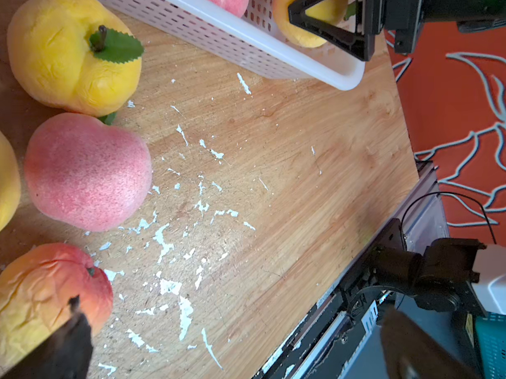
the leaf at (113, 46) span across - 0.018 m
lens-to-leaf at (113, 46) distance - 0.174 m
